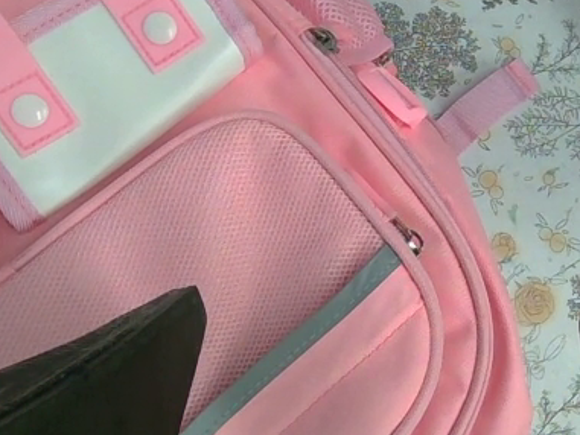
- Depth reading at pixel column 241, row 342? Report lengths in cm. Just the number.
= 25.3
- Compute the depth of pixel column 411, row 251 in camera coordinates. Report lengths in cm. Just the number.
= 24.9
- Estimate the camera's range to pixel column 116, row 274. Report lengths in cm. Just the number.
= 25.8
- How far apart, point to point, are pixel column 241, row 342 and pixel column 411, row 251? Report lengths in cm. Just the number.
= 7.4
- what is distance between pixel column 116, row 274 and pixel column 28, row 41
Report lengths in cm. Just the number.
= 9.5
